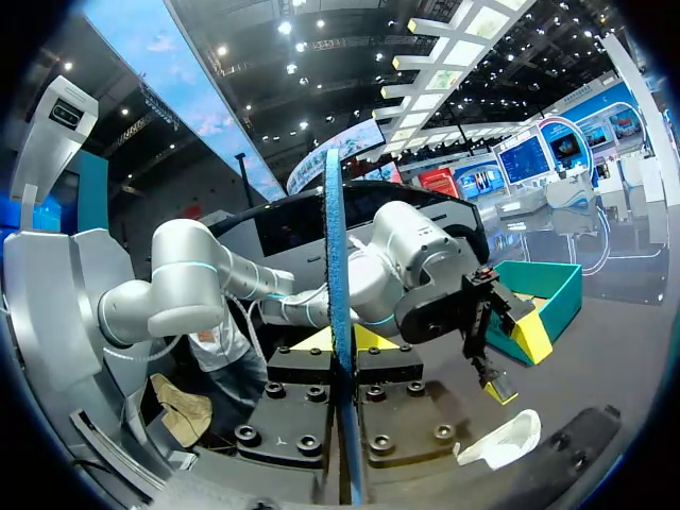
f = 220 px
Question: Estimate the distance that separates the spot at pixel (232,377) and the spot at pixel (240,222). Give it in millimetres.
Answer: 1933 millimetres.

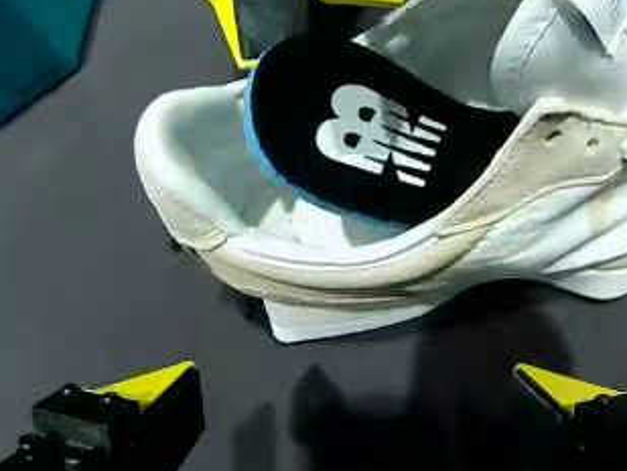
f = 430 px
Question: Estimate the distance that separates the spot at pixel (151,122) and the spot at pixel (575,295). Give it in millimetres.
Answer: 186 millimetres.

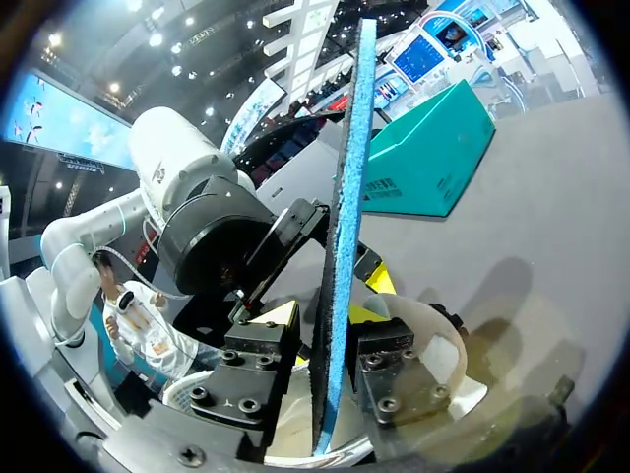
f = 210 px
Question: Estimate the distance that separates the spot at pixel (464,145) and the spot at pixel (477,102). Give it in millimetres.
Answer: 149 millimetres.

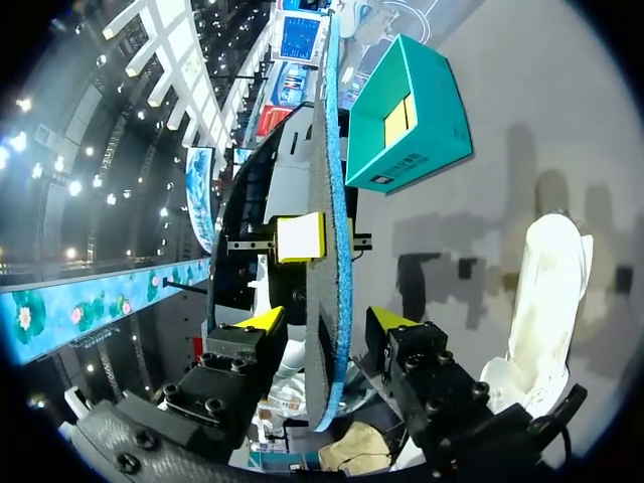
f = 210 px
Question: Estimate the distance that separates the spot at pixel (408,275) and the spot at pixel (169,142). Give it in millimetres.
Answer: 6730 millimetres.

